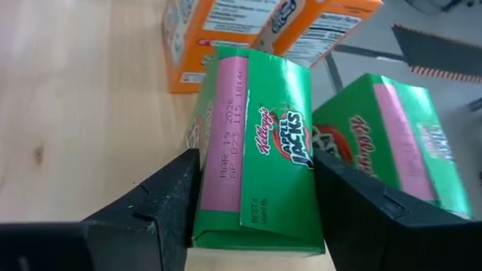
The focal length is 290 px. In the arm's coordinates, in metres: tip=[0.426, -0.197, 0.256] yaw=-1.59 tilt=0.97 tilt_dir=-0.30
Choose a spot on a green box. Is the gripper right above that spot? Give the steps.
Green box: at (248, 131)
Where the gripper would land: (261, 164)
Offset right in the picture ≈ -0.012 m
Offset up in the picture ≈ 0.004 m
Picture right, in the arm's axes = (cos(yaw), sin(yaw)) = (cos(-1.59), sin(-1.59)) = (-0.019, -1.000)
Picture up, in the arm's axes = (-sin(yaw), cos(yaw)) = (1.000, -0.019)
Move = offset right × picture right + offset up × picture up = -0.012 × (-0.019, -1.000) + 0.004 × (1.000, -0.019) = (0.004, 0.012) m
Goal = tip + move = (0.426, -0.197) + (0.004, 0.012) = (0.430, -0.185) m
Distance to move = √(0.004² + 0.012²) = 0.013 m
Lined up (within 0.02 m)? 0.013 < 0.02, so yes
